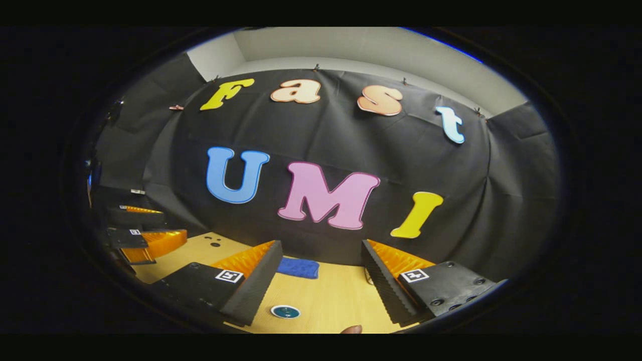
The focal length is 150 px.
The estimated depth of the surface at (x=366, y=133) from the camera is 531mm.
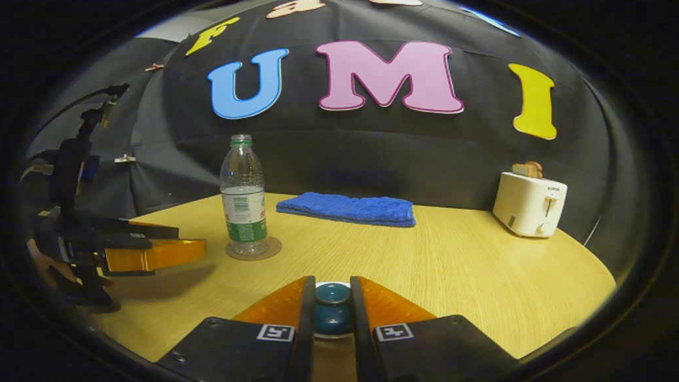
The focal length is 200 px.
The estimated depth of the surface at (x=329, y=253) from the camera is 301mm.
